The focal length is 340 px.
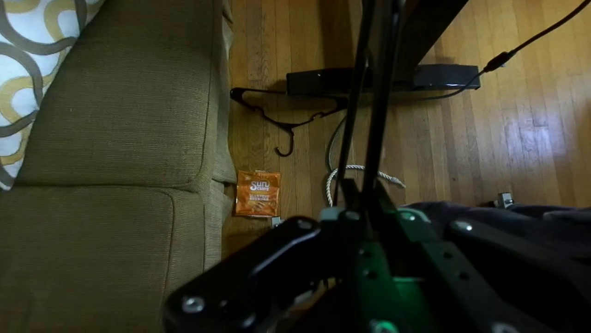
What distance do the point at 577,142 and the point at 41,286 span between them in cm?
165.1

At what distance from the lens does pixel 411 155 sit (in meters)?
1.222

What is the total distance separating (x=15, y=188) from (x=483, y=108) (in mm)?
1402

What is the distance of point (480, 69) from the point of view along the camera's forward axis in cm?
127.1

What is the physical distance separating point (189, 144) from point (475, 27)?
119.1 cm

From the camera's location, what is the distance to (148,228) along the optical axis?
2.176ft

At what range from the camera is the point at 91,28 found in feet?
2.359

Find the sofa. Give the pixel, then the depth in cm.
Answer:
[115, 138], 68.5 cm

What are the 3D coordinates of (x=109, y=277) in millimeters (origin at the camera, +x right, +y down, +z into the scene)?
(-358, 209, 644)

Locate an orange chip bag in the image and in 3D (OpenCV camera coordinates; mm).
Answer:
(258, 194), at (-135, 92, 1159)

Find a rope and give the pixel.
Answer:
(328, 183)

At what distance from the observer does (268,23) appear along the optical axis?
4.168 feet

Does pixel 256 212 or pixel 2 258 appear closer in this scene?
pixel 2 258

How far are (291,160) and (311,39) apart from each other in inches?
18.08

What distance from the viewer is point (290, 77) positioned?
1107 millimetres

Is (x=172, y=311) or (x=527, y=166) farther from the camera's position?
(x=527, y=166)

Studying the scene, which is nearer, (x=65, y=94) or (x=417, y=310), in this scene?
(x=417, y=310)

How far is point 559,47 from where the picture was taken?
1304 mm

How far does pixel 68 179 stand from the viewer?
0.677 meters

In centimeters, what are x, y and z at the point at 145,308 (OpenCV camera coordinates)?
(-28.5, 26.4, 63.3)
